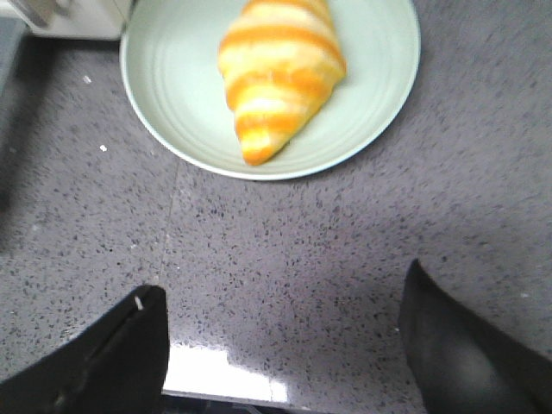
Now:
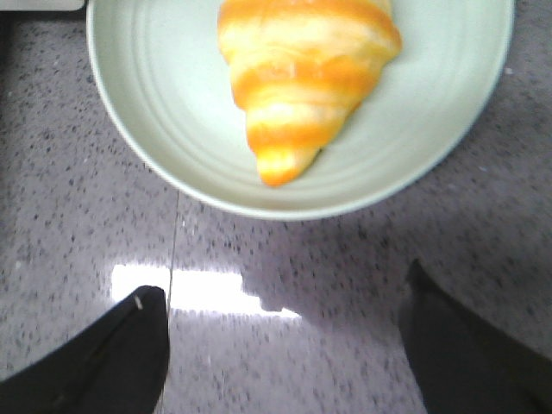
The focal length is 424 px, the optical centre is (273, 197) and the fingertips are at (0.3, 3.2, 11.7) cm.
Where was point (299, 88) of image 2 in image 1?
[275, 89]
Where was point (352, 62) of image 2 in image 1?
[311, 73]
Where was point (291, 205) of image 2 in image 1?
[266, 173]
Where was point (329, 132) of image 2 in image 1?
[295, 123]
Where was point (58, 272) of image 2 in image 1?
[69, 234]
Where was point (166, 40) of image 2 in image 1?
[177, 65]
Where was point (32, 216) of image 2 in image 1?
[52, 189]
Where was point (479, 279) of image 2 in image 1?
[405, 235]
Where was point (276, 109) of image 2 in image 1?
[258, 102]
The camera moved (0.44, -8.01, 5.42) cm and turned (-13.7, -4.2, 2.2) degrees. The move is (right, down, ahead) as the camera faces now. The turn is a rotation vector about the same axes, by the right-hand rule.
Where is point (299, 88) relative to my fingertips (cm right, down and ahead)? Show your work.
Match in image 1: (275, 89)
Lens distortion: small
Corrected for the turn = (275, 89) rotated by (13.7, 4.2, -2.2) degrees = (301, -30)
Disparity in y = -30 - 88 = -118 px
Pixels from centre = -30 - 197 = -227 px
Depth = (focal length × move down - pixels from centre × move ahead) / disparity = (424 × (-8.01) - (-227) × 5.42) / (-118) = (-3396.24 - (-1230.34)) / (-118) = -2165.9 / (-118) = 18.4 cm
Right of the camera = (x - centre x) × depth / focal length = (299 - 273) × 18.4 / 424 = 1.1 cm
Down from the camera = (y - centre y) × depth / focal length = (88 - 197) × 18.4 / 424 = -4.7 cm
From the fingertips = (right, down, depth) - fingertips = (1.1, -4.7, 18.4) - (0.3, 3.2, 11.7) = (0.8, -7.9, 6.7) cm
Between the fingers? no
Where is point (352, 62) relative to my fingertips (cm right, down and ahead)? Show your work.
Match in image 1: (311, 73)
Lens distortion: small
Corrected for the turn = (311, 73) rotated by (13.7, 4.2, -2.2) degrees = (341, -52)
Disparity in y = -52 - 62 = -114 px
Pixels from centre = -52 - 197 = -249 px
Depth = (focal length × move down - pixels from centre × move ahead) / disparity = (424 × (-8.01) - (-249) × 5.42) / (-114) = (-3396.24 - (-1349.58)) / (-114) = -2046.66 / (-114) = 18.0 cm
Right of the camera = (x - centre x) × depth / focal length = (352 - 273) × 18.0 / 424 = 3.4 cm
Down from the camera = (y - centre y) × depth / focal length = (62 - 197) × 18.0 / 424 = -5.7 cm
From the fingertips = (right, down, depth) - fingertips = (3.4, -5.7, 18.0) - (0.3, 3.2, 11.7) = (3.1, -8.9, 6.3) cm
Between the fingers? no
